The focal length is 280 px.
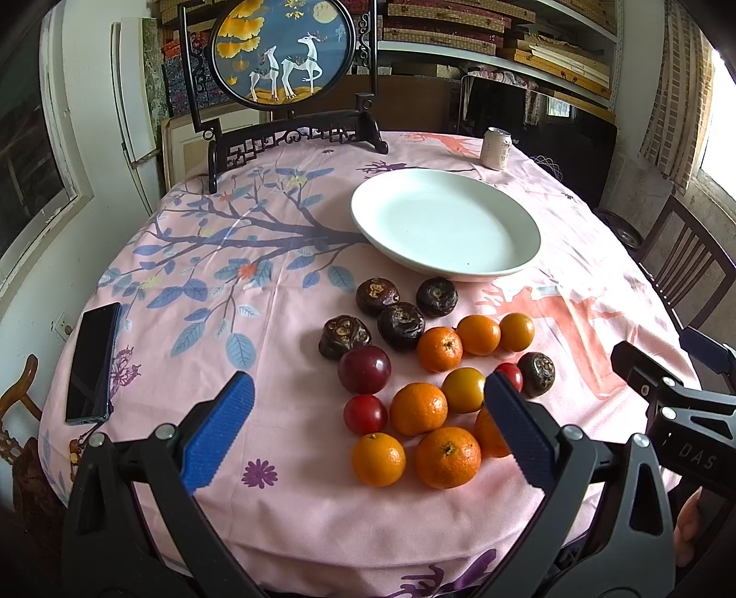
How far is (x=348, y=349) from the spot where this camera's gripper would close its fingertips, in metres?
0.094

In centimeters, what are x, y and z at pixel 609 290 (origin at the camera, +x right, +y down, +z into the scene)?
(33.9, -0.1, 28.8)

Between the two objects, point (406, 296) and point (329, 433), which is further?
point (406, 296)

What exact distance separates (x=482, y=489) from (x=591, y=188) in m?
1.696

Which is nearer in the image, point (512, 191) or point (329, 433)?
point (329, 433)

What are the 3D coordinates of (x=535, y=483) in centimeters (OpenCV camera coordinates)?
(5.0, 5.8, 5.9)

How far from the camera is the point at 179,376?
0.682 ft

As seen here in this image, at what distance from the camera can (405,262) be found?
11.13 inches

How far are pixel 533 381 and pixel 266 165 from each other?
58.3cm

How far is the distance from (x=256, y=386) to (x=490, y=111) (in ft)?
4.403

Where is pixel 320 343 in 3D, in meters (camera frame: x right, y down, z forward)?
(-0.039, 0.043, 0.231)

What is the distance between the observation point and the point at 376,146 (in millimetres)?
585

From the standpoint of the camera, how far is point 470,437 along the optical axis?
0.155 m

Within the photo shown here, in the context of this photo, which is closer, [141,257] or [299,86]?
[141,257]

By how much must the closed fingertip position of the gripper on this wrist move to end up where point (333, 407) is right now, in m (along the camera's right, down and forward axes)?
(-0.026, 0.053, 0.072)

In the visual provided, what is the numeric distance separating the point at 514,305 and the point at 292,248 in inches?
10.46

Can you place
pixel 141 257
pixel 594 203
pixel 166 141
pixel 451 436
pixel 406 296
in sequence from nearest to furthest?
pixel 451 436 < pixel 406 296 < pixel 141 257 < pixel 166 141 < pixel 594 203

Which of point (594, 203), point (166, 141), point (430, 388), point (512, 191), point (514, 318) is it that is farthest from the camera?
point (594, 203)

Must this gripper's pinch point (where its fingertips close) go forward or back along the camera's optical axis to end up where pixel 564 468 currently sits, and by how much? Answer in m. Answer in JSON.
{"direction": "back", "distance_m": 0.082}

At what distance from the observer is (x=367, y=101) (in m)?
0.540

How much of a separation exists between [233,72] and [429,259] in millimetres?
503

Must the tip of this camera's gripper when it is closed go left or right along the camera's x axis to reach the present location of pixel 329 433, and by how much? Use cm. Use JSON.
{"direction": "left", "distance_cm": 2.8}

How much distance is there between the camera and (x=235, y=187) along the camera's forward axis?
464mm

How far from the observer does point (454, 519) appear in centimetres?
13.7

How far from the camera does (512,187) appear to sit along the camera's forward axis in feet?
1.506

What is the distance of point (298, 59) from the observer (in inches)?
16.28

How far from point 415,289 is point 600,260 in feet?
1.040
